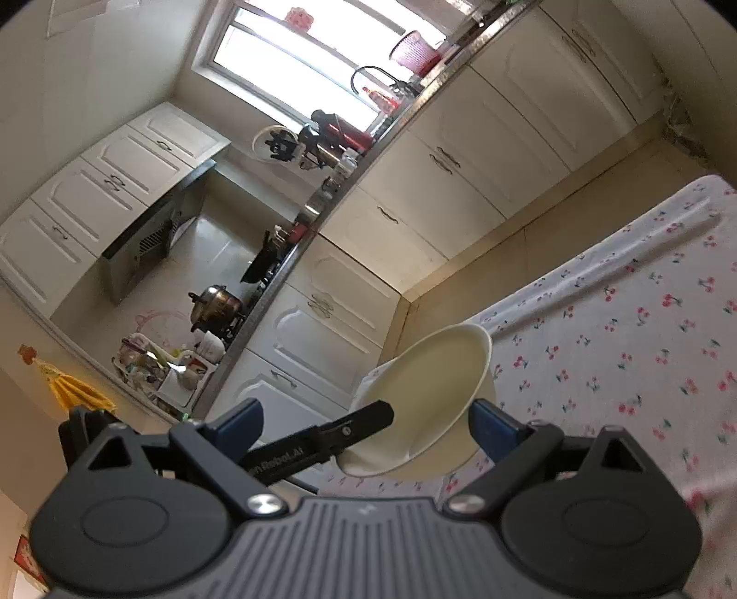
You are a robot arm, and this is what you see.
(1) Let me know the depth of the point at column 557, row 153. Measure in m. Use a full sentence.
Solution: From the lens, the point at column 557, row 153 is about 1.06 m away.
(2) the camera and the point at column 588, row 405 more than 0.37 m apart?
Solution: no
(3) Depth reading at the point at column 325, row 243, in m? Use a full sentence.
Solution: The distance between the lens and the point at column 325, row 243 is 1.77 m.
(4) Depth to the point at column 235, row 113, please. Measure in m. Use a full sentence.
Solution: The camera is separated from the point at column 235, row 113 by 1.78 m.
(5) How far does the point at column 381, row 307 lie from the point of view of this shot, in m? Use a full sentence.
Solution: The point at column 381, row 307 has a depth from the camera of 1.81 m.
